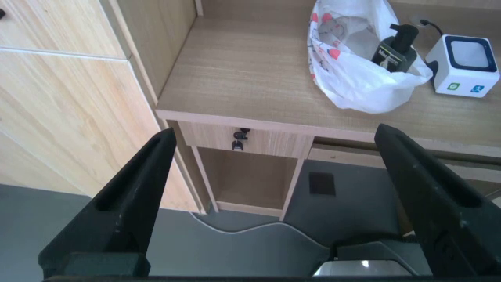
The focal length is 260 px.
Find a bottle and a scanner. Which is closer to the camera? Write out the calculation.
Bottle: at (395, 51), depth ~ 44.9 cm
Scanner: at (465, 64), depth ~ 49.5 cm
Compare the depths: 44.9 < 49.5
Closer: bottle
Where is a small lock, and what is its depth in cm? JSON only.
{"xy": [240, 140], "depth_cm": 55.7}
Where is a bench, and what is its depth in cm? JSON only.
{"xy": [234, 78], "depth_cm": 54.1}
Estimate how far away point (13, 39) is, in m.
0.397
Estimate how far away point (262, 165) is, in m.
1.080
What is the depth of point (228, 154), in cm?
110.5
